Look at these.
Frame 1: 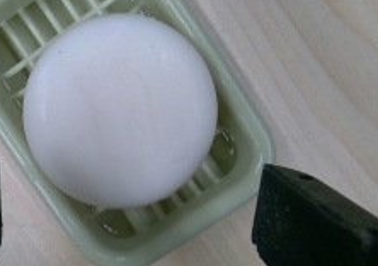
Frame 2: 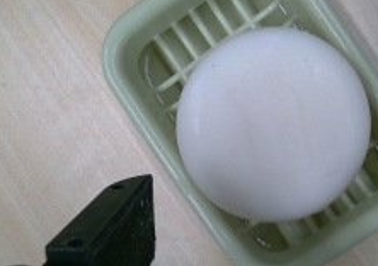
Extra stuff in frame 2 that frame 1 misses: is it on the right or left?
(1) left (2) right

1

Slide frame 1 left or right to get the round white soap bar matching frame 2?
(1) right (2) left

1

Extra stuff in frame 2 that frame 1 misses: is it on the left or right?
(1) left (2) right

1

